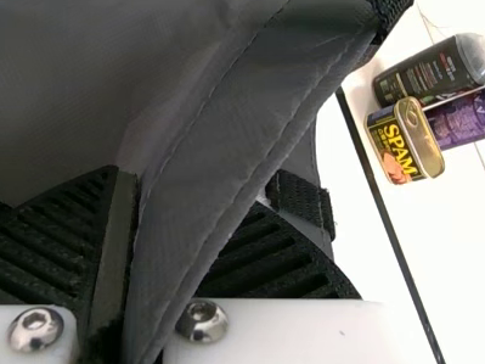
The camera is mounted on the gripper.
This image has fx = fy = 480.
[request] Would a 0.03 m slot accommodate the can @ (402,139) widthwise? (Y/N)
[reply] N
